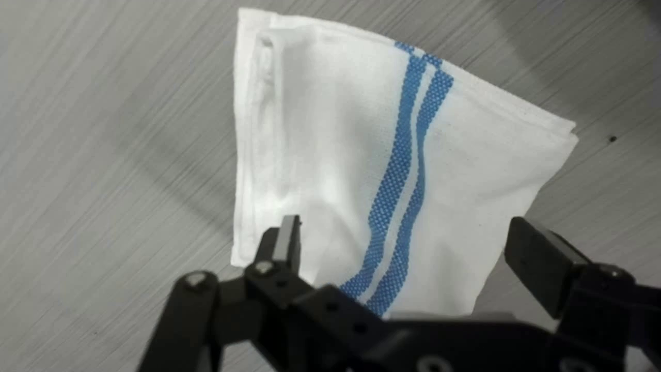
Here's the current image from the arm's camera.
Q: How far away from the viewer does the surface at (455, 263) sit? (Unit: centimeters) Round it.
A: 21 cm
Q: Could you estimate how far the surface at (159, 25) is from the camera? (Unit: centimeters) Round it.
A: 17 cm
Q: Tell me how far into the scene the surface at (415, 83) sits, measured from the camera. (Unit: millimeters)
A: 162 mm
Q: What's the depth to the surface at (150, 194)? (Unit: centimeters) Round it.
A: 21 cm
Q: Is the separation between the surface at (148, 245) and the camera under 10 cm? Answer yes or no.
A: no
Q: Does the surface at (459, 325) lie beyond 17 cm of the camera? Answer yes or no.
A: no
